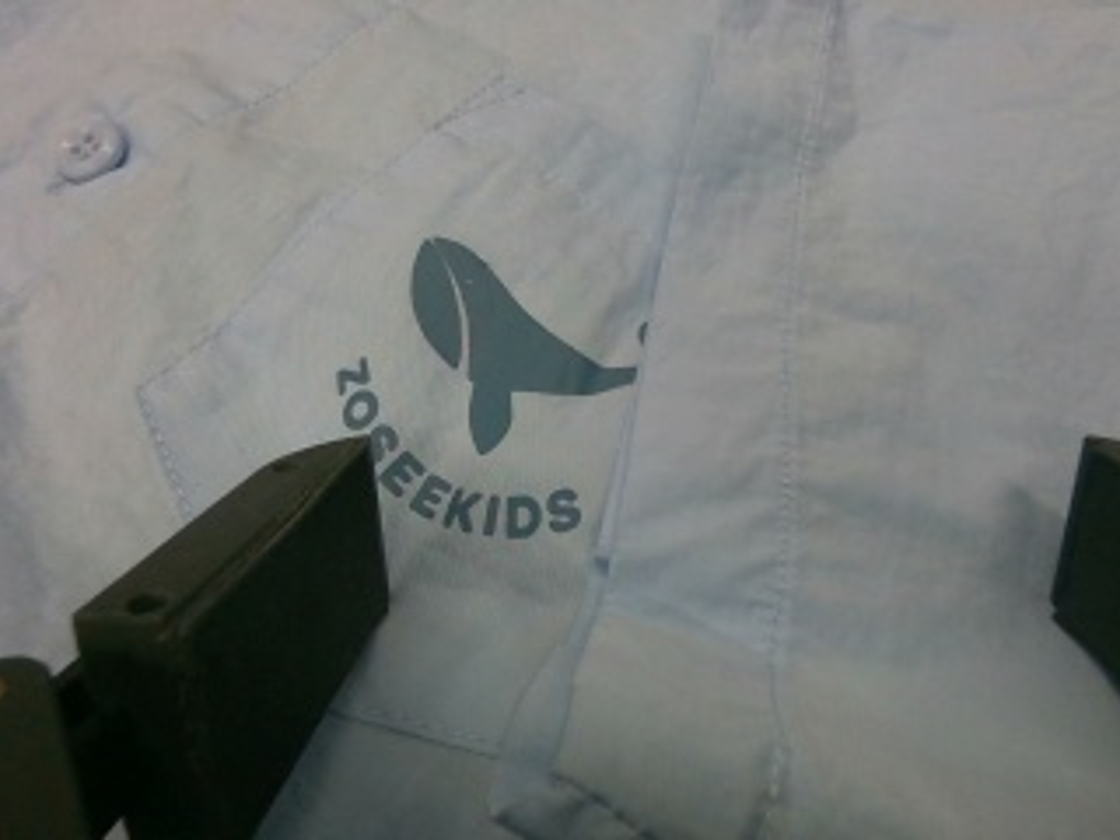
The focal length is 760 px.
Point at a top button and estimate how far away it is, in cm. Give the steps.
Location: (96, 145)
Edge pixels: (57, 164), (119, 133)
Size in pixels = sqrt((119 - 57)^2 + (164 - 133)^2) = 69 px
Actual size ≈ 4.1 cm
Distance = focal length * actual size / size in pixels = 760 * 4.1 / 69 = 45.2 cm
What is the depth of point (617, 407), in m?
0.37
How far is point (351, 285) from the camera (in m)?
0.40
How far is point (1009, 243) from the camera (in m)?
0.40
